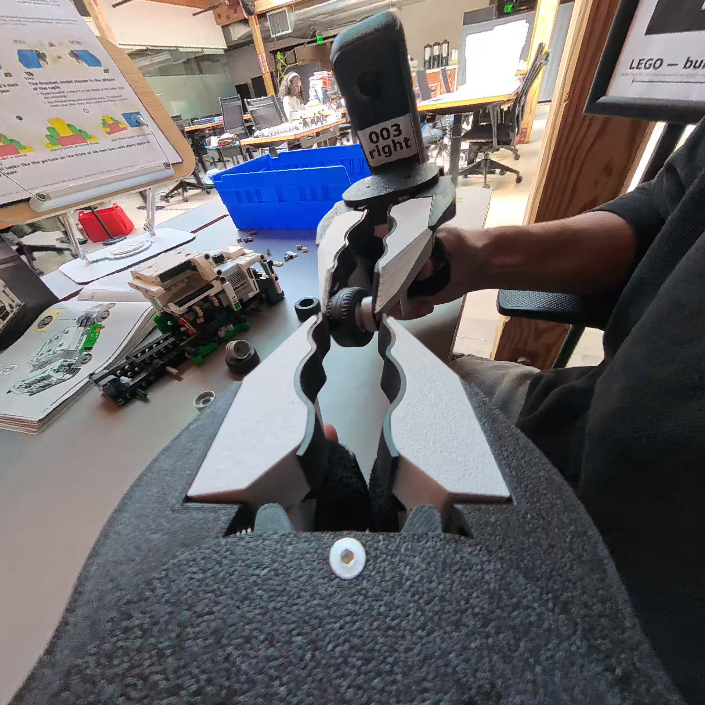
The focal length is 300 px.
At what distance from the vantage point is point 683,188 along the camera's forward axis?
254mm

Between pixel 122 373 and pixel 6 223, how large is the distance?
1.115ft

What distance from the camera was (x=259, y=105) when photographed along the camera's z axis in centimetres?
361.8

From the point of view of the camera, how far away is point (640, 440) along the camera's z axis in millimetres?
171

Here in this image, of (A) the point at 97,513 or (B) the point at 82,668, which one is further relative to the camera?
(A) the point at 97,513

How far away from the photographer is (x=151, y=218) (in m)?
0.611

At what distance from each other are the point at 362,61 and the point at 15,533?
375 mm

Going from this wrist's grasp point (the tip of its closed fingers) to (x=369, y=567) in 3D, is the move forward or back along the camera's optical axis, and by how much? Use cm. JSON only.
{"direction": "back", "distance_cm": 10.3}

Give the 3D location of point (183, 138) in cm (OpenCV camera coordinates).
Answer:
(-32.0, -40.5, 56.0)

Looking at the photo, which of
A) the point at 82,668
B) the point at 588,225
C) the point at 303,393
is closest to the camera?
the point at 82,668

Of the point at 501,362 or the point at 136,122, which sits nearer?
the point at 501,362

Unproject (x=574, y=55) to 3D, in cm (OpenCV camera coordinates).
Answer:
(41.4, -55.4, 55.2)

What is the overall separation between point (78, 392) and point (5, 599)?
6.91 inches

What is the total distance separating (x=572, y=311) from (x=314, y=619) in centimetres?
43.1

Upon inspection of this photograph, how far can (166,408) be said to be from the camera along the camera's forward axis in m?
0.264

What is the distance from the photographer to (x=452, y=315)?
0.312 metres

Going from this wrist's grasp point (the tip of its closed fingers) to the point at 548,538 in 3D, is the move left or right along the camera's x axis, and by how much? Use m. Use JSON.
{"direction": "right", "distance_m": 0.037}

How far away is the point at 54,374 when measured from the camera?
1.037 feet

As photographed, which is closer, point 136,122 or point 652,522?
point 652,522

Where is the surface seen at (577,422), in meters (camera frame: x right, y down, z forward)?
(0.201, 0.062, 0.264)

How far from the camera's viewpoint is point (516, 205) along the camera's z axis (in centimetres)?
258.4

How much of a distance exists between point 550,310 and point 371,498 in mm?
336

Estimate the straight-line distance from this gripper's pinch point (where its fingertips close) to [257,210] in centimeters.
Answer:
52.8

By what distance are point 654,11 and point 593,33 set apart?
0.550 ft

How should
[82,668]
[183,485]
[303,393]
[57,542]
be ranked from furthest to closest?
[57,542]
[303,393]
[183,485]
[82,668]

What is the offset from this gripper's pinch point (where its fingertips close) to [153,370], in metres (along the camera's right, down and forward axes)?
(-0.199, 0.032, 0.144)

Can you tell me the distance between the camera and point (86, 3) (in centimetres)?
432.4
